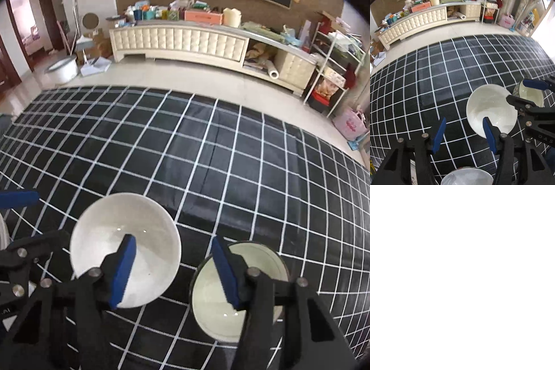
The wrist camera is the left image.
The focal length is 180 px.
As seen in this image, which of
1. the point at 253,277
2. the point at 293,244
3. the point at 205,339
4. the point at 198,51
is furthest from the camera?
the point at 198,51

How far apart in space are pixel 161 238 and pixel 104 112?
277 mm

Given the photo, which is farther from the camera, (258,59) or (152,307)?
(258,59)

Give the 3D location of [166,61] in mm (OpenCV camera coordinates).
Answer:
(-140, -1087, 1246)

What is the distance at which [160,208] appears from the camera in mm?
164

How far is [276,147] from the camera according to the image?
285mm

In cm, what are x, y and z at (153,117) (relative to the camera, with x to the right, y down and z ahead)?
(-5.6, -12.4, 29.8)

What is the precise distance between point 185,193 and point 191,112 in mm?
165

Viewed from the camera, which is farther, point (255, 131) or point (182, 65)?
point (182, 65)

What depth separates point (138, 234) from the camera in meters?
0.189

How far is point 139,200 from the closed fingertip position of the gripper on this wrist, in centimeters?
6.2

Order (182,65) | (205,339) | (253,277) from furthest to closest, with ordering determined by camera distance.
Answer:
(182,65), (205,339), (253,277)

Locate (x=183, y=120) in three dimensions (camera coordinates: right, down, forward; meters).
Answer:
(-0.001, -0.115, 0.297)

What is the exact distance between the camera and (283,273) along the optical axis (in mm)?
142

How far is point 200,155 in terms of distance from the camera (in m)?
0.264

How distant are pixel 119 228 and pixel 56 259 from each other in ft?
0.391

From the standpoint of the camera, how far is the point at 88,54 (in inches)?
43.90

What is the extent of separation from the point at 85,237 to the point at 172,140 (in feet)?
0.633

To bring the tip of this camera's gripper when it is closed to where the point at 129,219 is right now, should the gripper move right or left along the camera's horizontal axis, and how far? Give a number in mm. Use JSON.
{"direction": "left", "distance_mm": 53}

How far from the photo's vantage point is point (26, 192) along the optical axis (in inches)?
4.32

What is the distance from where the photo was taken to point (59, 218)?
20.4 centimetres

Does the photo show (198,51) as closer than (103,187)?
No

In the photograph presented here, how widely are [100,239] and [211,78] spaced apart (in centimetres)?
132.3

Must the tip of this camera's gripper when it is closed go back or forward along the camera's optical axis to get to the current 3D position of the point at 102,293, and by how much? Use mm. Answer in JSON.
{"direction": "back", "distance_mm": 67}

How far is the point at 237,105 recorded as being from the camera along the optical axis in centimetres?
32.8

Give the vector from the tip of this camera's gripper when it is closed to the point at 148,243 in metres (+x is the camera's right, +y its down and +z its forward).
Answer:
(-0.034, 0.024, 0.062)

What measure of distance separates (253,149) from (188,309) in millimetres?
259
